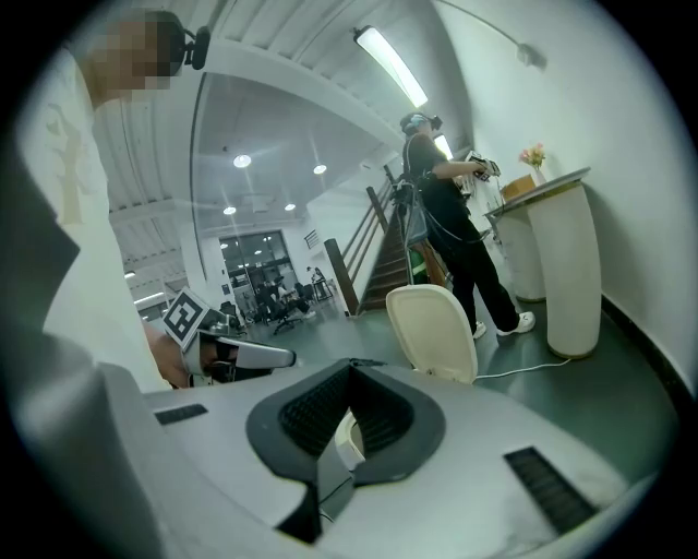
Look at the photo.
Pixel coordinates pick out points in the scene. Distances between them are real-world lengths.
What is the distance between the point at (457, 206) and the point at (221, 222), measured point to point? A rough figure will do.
approx 27 feet
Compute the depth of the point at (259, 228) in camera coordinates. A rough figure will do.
It's roughly 22 feet from the lens.
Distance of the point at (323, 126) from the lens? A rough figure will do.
Estimated at 13 feet.
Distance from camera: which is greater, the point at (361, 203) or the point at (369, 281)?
That would be the point at (361, 203).
